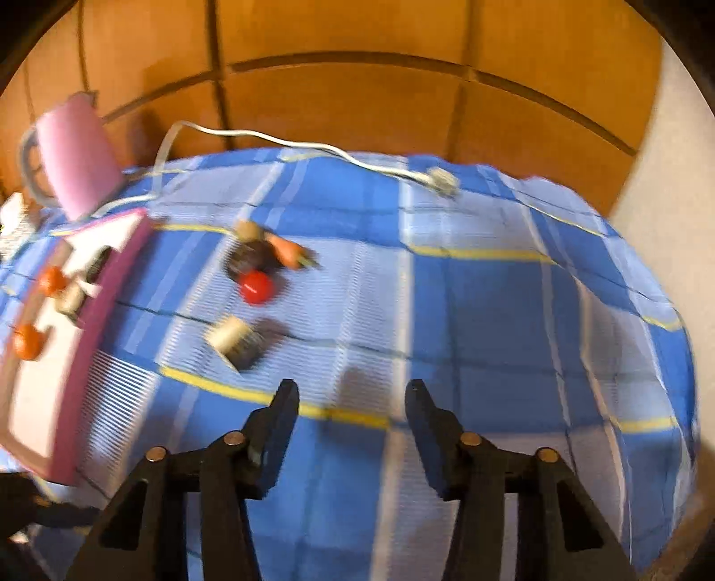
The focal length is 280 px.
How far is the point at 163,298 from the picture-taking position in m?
0.201

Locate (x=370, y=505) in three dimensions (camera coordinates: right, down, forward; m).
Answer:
(0.010, 0.103, 0.121)

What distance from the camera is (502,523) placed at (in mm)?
41

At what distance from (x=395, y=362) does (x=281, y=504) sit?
11.3 centimetres

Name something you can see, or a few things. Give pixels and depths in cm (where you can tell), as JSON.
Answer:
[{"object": "small carrot", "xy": [288, 250], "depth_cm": 21.3}, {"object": "cut chunk", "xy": [233, 342], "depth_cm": 14.9}, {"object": "pink kettle", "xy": [75, 156]}, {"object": "plug", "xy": [442, 178], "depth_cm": 28.6}]

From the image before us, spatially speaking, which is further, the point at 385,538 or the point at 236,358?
the point at 236,358

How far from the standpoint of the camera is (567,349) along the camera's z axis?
18.0 cm

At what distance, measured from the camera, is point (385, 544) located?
10.5 cm

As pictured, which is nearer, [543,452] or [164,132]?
[543,452]

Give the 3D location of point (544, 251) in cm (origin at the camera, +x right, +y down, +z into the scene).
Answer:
(22.1, -6.9, 25.3)

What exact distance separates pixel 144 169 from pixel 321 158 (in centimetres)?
38.2

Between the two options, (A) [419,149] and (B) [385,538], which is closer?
(B) [385,538]

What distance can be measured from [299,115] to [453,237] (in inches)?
12.51

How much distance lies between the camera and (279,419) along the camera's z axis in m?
0.091

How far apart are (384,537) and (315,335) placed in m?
0.136

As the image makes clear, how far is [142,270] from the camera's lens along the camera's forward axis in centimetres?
21.9

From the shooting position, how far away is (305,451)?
0.456ft

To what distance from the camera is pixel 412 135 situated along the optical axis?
0.354 metres
